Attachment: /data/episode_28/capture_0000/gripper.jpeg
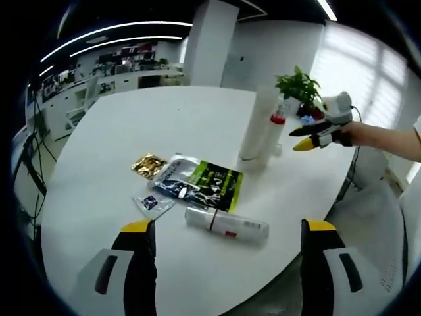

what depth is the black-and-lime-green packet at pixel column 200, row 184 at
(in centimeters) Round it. 25 centimeters.
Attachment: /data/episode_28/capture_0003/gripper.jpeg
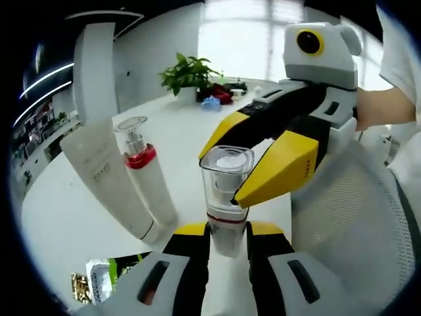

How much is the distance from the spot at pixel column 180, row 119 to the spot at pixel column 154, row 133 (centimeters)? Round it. 17 centimeters.
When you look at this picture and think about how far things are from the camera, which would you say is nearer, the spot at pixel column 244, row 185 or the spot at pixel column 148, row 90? The spot at pixel column 244, row 185.
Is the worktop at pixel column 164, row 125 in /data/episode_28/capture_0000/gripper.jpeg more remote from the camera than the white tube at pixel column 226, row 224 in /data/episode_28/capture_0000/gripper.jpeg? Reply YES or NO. YES.
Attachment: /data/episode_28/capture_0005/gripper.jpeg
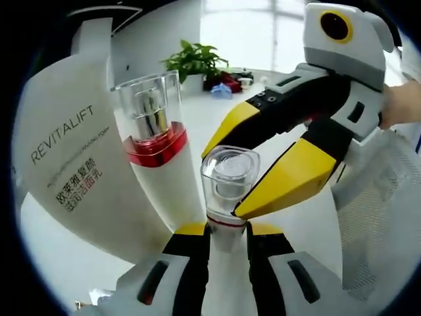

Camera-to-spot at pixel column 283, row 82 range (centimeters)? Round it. 9 centimeters.
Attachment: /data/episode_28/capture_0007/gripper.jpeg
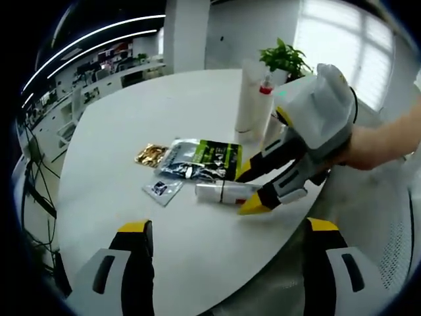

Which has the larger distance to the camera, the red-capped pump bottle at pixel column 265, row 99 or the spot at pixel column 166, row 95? The spot at pixel column 166, row 95.
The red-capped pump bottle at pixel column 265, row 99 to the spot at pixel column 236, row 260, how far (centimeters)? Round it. 30 centimeters.
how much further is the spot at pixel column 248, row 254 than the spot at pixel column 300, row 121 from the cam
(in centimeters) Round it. 6 centimeters.
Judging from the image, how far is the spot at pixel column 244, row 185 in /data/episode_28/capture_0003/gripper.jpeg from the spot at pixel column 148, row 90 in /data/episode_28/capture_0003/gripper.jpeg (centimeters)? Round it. 297 centimeters.
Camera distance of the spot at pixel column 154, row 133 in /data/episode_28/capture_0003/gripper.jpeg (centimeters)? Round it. 49 centimeters.
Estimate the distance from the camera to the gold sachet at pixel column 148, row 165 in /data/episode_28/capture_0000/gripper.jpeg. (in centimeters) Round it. 26 centimeters.
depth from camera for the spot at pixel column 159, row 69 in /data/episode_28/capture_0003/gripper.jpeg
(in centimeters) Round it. 192 centimeters.
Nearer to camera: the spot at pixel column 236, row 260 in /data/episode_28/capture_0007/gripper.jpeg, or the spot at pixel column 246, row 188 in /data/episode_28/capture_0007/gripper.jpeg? The spot at pixel column 236, row 260 in /data/episode_28/capture_0007/gripper.jpeg.
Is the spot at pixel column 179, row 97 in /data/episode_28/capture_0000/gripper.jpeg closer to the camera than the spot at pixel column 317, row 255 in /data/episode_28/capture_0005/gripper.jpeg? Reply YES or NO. NO.
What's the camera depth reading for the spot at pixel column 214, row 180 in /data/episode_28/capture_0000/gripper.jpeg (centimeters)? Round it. 27 centimeters.
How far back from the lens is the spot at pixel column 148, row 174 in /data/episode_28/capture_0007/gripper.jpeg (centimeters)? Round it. 24 centimeters.
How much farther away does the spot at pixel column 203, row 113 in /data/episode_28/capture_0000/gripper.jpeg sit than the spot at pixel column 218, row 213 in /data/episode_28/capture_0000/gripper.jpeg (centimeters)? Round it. 35 centimeters.
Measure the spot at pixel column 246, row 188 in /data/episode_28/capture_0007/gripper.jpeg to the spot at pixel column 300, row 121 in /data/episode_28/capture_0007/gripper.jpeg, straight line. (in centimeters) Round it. 13 centimeters.
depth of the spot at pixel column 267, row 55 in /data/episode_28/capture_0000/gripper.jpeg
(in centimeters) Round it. 209 centimeters.
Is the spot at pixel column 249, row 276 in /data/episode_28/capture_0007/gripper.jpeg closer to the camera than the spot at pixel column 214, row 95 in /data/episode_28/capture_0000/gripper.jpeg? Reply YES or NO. YES.
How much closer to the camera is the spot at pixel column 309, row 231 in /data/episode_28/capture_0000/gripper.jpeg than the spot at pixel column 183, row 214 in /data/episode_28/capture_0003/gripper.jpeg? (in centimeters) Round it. 14 centimeters.
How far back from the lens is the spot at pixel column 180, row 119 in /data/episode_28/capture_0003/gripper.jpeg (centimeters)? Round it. 62 centimeters.
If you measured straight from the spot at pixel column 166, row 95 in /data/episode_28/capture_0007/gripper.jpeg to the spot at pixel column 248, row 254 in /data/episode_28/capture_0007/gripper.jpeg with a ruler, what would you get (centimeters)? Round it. 64 centimeters.
